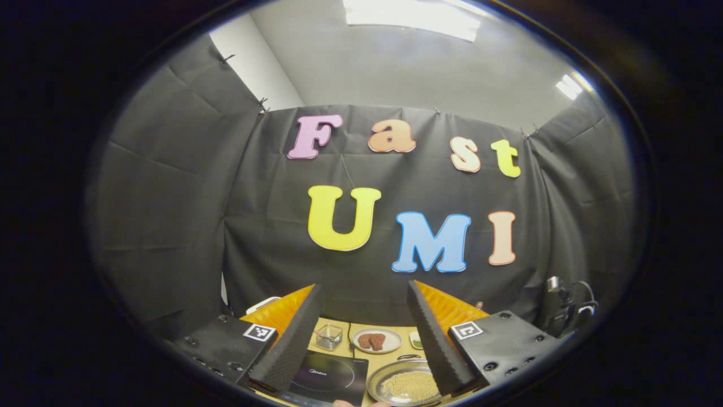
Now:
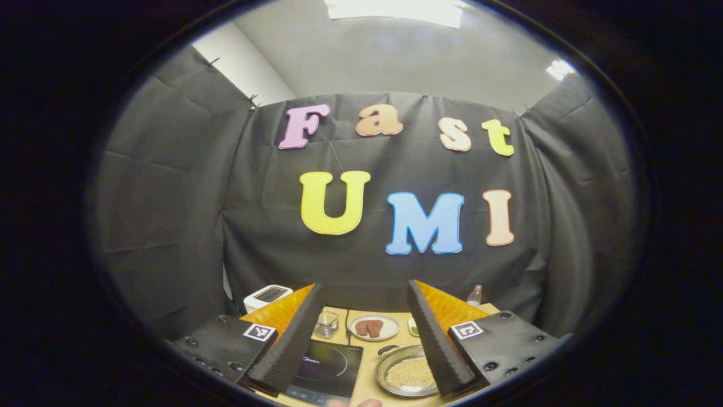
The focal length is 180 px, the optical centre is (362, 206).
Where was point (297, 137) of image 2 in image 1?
[307, 147]
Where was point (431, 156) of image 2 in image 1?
[441, 176]
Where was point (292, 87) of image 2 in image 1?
[302, 95]
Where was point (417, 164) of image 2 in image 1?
[427, 184]
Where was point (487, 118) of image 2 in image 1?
[497, 139]
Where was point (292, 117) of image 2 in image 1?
[303, 125]
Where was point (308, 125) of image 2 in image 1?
[319, 136]
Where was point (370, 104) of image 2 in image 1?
[384, 119]
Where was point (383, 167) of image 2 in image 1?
[393, 185]
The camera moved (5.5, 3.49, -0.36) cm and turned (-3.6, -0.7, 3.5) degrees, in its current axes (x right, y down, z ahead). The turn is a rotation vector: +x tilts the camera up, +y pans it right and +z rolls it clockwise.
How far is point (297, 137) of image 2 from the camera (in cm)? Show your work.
Same point in image 1: (307, 147)
Lens distortion: too large to triangulate
Depth by eye ~ 96.5 cm
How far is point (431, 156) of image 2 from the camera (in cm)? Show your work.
Same point in image 1: (441, 176)
Lens distortion: too large to triangulate
Depth by eye ~ 84.8 cm
